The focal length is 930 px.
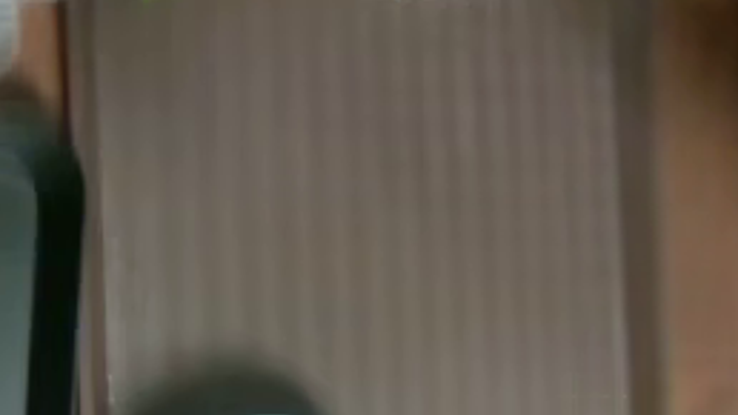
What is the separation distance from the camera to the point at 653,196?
0.521 m

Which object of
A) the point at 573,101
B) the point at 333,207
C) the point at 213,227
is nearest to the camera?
the point at 213,227

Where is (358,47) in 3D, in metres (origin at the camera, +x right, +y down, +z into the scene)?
(-0.007, -0.073, 0.439)

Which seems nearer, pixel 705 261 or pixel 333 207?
pixel 333 207

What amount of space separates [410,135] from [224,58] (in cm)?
9.7

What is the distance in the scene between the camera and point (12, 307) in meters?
0.343

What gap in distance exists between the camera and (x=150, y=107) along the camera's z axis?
383mm

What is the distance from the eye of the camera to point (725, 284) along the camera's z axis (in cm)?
54.2

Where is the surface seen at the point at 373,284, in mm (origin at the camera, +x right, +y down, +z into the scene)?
(1, 35, 427)

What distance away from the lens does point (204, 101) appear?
39.6cm

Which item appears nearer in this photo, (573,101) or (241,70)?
(241,70)

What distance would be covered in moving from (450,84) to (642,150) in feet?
0.399

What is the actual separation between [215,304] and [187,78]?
9.6 cm

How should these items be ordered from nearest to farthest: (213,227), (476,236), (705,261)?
(213,227), (476,236), (705,261)

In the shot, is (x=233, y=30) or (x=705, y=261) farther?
(x=705, y=261)

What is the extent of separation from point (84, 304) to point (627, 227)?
288 mm

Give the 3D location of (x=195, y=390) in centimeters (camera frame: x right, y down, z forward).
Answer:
(-7.2, 7.6, 37.7)

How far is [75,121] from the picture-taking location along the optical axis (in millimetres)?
365

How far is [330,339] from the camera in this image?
412 millimetres

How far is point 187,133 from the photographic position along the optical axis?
1.280 ft

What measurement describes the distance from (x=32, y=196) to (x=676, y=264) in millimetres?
341

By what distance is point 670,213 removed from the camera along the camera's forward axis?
52.8 centimetres

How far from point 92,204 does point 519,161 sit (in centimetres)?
21.6
